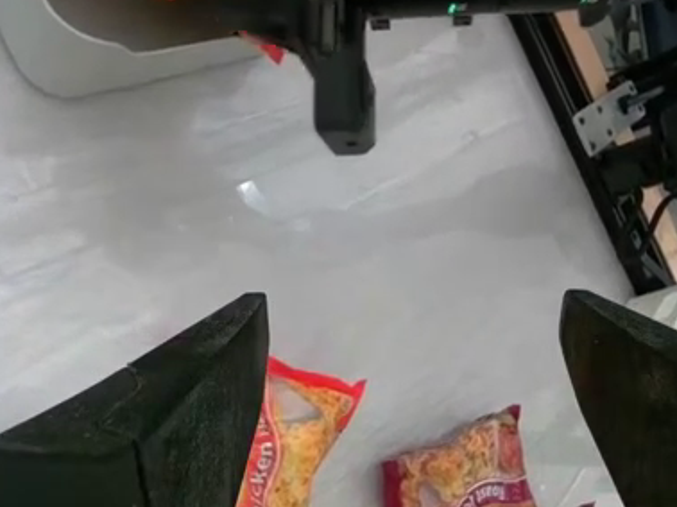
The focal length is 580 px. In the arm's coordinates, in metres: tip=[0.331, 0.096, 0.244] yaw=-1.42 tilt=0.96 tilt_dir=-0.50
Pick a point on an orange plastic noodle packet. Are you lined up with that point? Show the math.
Orange plastic noodle packet: at (455, 486)
Where the gripper would land if lowered straight down: (66, 386)
Gap right in the picture ≈ 0.241 m
Gap up in the picture ≈ -0.054 m
Picture right, in the arm's axes = (cos(yaw), sin(yaw)) = (cos(-1.42), sin(-1.42)) = (0.150, -0.989)
Picture up, in the arm's axes = (-sin(yaw), cos(yaw)) = (0.989, 0.150)
Move = gap right × picture right + gap up × picture up = 0.241 × (0.150, -0.989) + (-0.054) × (0.989, 0.150) = (-0.017, -0.246) m
Goal = tip + move = (0.331, 0.096) + (-0.017, -0.246) = (0.314, -0.150) m
Length of the move = √((-0.017)² + (-0.246)²) = 0.247 m
Lined up (within 0.02 m)? 0.247 ≥ 0.02, so no
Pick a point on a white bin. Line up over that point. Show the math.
White bin: at (101, 49)
Where the gripper would land if lowered straight down: (66, 386)
Gap right in the picture ≈ -0.029 m, after correcting for the viewing angle (in raw pixels, the point is right of the landing spot)
Gap up in the picture ≈ 0.141 m
Picture right, in the arm's axes = (cos(yaw), sin(yaw)) = (cos(-1.42), sin(-1.42)) = (0.150, -0.989)
Picture up, in the arm's axes = (-sin(yaw), cos(yaw)) = (0.989, 0.150)
Move = gap right × picture right + gap up × picture up = -0.029 × (0.150, -0.989) + 0.141 × (0.989, 0.150) = (0.135, 0.050) m
Goal = tip + move = (0.331, 0.096) + (0.135, 0.050) = (0.466, 0.146) m
Length of the move = √(0.135² + 0.050²) = 0.144 m
Lined up before moving (within 0.02 m)? 0.144 ≥ 0.02, so no
